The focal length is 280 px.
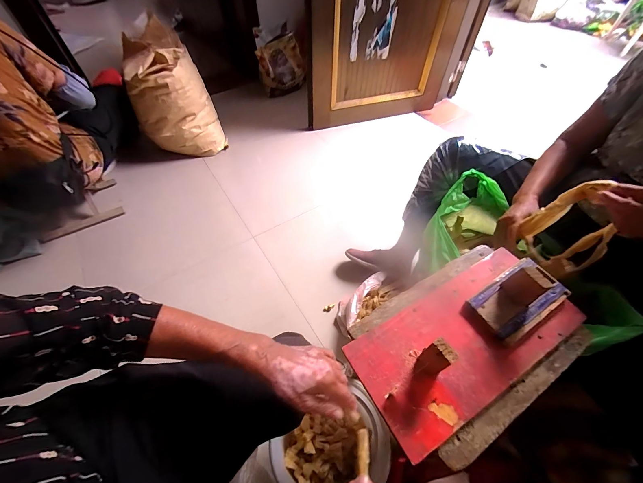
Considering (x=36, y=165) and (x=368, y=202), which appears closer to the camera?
(x=36, y=165)

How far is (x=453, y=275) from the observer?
526mm

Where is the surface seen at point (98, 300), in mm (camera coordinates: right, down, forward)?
(-260, 69, 326)

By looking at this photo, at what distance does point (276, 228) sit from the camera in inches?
44.73

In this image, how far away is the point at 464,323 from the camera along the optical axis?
18.37 inches

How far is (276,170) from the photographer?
156.5 centimetres

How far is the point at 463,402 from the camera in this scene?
398 mm

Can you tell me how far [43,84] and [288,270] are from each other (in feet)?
3.161

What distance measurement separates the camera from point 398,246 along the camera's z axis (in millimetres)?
994

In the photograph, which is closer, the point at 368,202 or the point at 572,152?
the point at 572,152

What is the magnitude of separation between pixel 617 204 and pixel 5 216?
1870 mm

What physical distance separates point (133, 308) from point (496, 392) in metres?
0.503

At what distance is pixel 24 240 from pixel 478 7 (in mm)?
2245

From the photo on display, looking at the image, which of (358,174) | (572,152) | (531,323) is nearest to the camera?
(531,323)

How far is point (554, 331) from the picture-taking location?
0.461 metres

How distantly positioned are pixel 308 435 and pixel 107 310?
0.521 metres

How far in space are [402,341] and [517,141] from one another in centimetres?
225.8

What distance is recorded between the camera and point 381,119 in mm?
1616

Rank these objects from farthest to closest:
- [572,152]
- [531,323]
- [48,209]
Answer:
[48,209] → [572,152] → [531,323]

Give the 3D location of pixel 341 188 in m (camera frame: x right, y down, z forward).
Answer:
(0.118, -0.319, 1.727)

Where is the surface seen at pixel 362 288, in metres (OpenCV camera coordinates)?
(0.129, 0.151, 0.900)

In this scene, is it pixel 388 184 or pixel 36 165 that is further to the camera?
pixel 388 184

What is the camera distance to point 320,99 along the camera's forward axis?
4.874 feet
